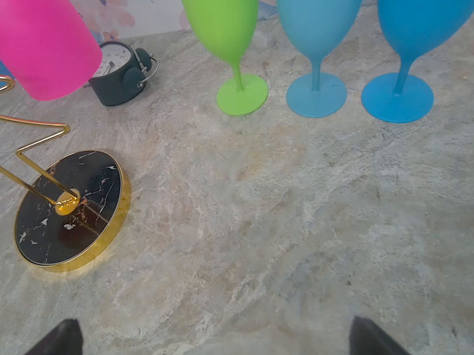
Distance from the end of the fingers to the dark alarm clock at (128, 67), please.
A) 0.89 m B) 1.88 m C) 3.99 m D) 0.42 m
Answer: D)
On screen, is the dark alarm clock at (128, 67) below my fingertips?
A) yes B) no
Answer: B)
